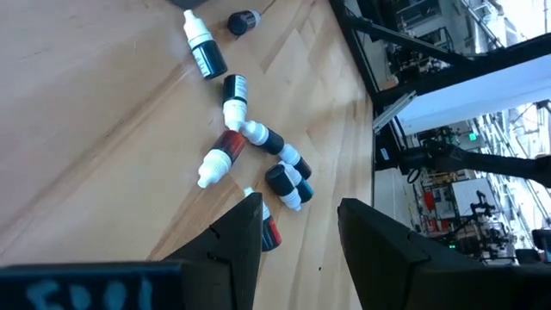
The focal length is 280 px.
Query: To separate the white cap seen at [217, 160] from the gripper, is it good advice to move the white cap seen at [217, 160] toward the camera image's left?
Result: Yes.
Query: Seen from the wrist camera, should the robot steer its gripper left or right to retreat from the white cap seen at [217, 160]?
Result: Right.
